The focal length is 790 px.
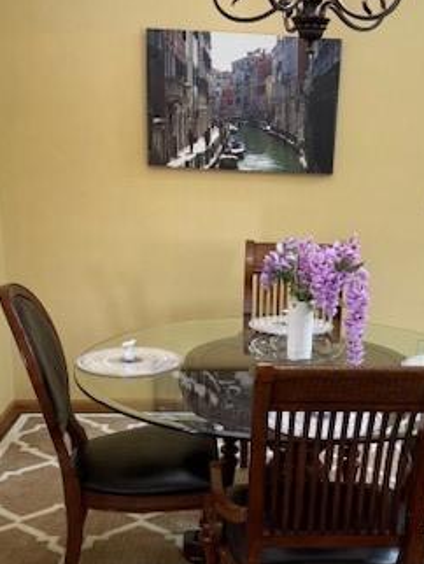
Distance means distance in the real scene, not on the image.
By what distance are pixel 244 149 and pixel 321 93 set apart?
0.44 meters

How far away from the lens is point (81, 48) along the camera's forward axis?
12.5 ft

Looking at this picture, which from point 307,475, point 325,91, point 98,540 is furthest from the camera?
point 325,91

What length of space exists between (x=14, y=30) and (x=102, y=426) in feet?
6.08

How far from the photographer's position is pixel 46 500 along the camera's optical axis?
3.14 m

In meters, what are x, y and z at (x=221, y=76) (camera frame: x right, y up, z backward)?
(0.05, 0.92, -3.77)

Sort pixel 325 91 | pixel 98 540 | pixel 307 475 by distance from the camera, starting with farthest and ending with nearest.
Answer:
pixel 325 91
pixel 98 540
pixel 307 475

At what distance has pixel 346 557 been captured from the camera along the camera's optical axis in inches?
73.8

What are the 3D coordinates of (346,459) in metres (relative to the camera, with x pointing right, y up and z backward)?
(0.30, -0.40, -1.75)

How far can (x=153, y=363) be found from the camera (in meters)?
2.60

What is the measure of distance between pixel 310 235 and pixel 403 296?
1.86 ft

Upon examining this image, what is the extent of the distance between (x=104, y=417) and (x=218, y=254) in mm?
1004

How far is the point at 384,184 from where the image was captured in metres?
3.88

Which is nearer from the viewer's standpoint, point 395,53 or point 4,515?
point 4,515

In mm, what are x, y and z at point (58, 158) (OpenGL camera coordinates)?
(-710, 565, -3888)

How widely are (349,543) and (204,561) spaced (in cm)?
97

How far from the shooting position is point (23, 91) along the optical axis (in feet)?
12.6

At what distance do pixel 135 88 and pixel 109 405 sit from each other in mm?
1964

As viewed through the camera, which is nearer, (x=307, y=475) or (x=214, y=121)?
(x=307, y=475)

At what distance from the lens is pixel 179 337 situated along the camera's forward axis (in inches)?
115

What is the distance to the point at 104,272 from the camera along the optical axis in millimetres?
3984

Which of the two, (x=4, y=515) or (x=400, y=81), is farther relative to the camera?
(x=400, y=81)

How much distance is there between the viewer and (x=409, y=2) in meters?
3.74
